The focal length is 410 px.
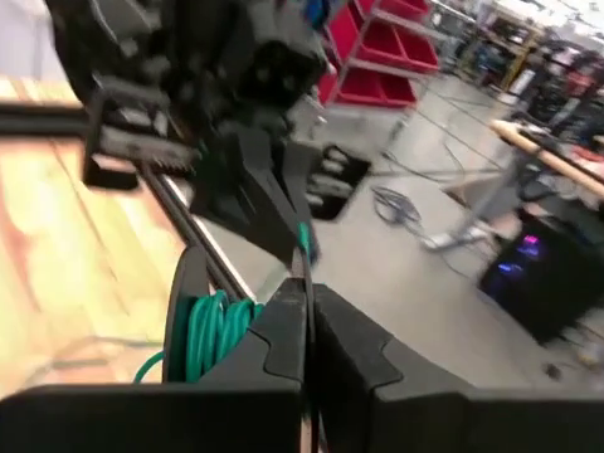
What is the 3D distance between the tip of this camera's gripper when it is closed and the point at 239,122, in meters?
0.15

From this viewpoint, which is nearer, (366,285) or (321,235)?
(366,285)

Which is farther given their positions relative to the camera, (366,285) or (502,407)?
(366,285)

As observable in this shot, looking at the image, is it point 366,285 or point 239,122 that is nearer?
point 239,122

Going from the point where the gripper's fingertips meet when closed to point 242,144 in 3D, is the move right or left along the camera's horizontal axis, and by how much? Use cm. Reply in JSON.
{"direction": "left", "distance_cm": 3.3}

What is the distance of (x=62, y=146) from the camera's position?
545mm

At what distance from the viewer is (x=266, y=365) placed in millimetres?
62

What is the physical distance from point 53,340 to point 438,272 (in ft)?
7.02

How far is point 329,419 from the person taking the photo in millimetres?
82

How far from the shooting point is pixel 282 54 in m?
0.23

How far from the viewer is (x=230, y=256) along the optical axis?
0.51 meters

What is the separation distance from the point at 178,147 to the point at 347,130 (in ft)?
10.88

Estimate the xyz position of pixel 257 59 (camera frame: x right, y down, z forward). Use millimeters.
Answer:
(-25, -93, 225)

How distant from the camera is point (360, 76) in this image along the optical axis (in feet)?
10.05

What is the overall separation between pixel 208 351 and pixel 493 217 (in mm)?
3041

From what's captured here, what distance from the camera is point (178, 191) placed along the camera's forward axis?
55.3 cm

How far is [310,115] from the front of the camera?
10.655 ft

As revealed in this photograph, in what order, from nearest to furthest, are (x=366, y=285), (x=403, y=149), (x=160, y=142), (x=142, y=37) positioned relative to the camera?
1. (x=160, y=142)
2. (x=142, y=37)
3. (x=366, y=285)
4. (x=403, y=149)

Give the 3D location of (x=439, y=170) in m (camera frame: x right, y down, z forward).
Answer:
(1.146, -0.470, 3.518)

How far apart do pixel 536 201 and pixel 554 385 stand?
2.948 feet

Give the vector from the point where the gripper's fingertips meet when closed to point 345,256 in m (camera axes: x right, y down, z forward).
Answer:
(0.207, 0.127, 1.923)

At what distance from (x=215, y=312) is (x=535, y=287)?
2.33 meters

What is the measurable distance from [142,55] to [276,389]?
0.28 metres

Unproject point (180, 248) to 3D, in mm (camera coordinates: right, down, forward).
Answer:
(-151, 27, 493)

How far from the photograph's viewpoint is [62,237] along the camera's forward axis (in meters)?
0.43

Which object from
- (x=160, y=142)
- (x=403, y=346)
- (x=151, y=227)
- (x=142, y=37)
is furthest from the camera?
(x=151, y=227)

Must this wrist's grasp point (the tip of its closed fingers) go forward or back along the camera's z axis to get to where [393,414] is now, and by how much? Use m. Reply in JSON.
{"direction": "back", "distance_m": 0.056}
